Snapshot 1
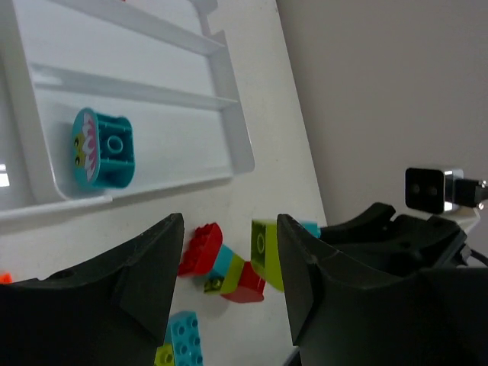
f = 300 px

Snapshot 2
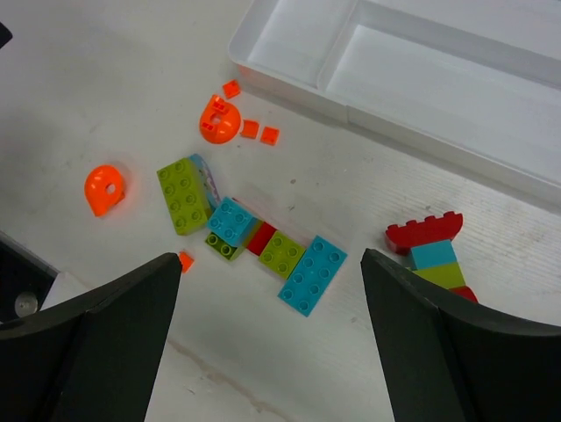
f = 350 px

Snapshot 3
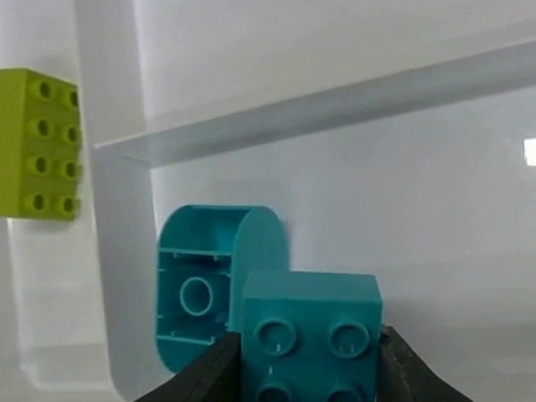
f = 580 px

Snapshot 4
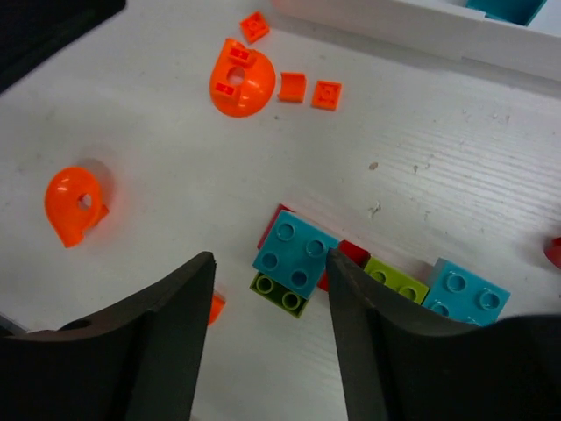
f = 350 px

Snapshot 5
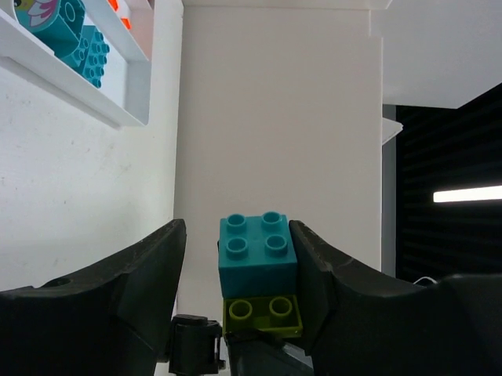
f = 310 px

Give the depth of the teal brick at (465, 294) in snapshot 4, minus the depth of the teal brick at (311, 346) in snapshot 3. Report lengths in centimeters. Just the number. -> 3.1
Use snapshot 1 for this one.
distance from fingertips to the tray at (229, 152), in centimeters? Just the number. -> 28.5
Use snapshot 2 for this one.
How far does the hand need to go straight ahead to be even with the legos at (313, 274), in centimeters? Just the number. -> 6.8
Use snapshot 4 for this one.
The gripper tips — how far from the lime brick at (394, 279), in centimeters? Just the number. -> 6.5
